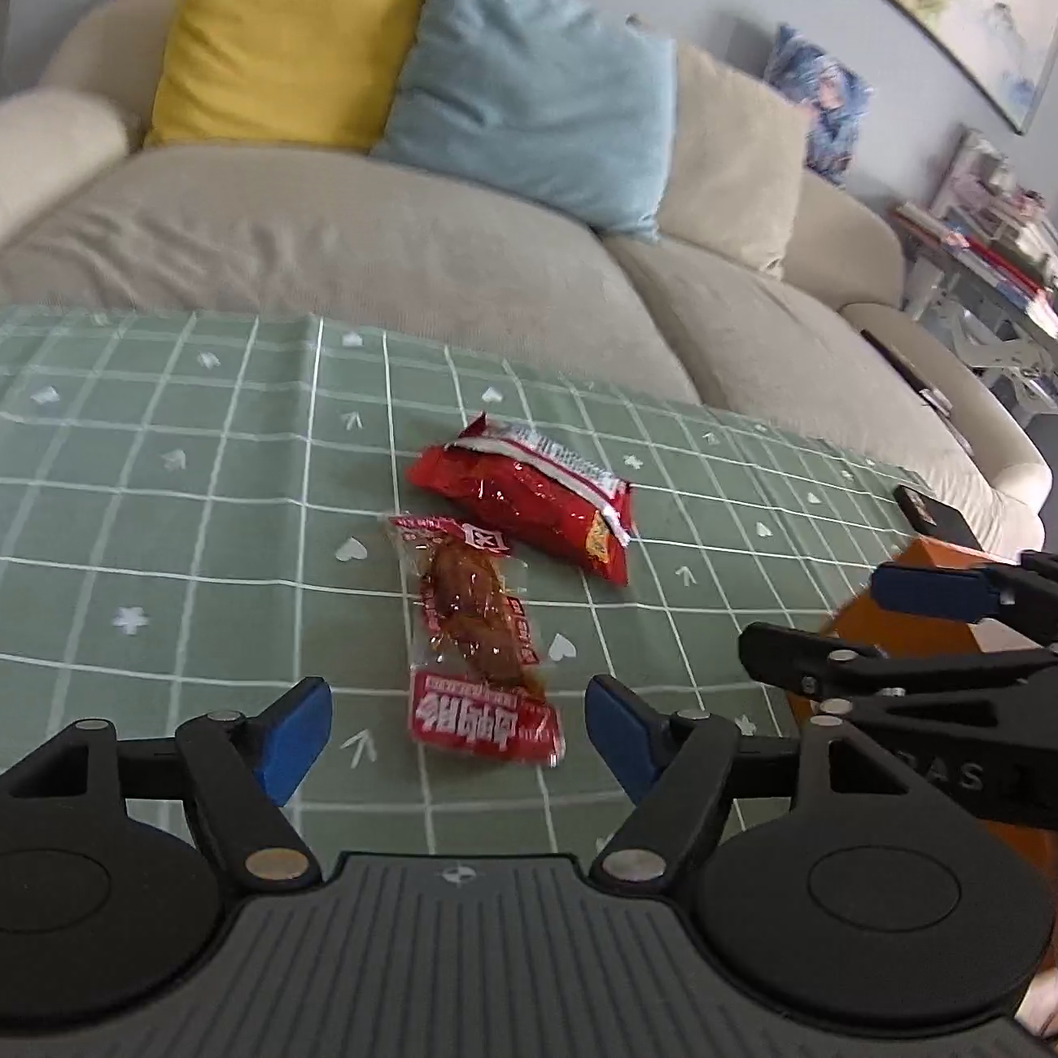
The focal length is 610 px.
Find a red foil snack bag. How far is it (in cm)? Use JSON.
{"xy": [529, 497], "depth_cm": 30.4}
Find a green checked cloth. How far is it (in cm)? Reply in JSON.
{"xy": [49, 505], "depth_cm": 24.4}
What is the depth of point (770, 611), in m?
0.337
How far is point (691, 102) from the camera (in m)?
0.778
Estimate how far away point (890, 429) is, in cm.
66.7
